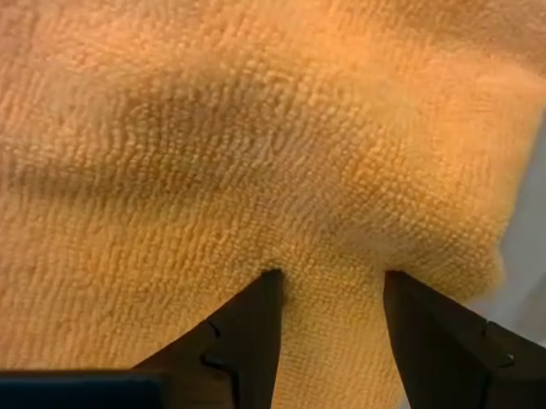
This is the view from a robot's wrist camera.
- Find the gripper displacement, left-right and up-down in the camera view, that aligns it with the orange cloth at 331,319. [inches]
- 0.1 inches to the left / 0.4 inches down
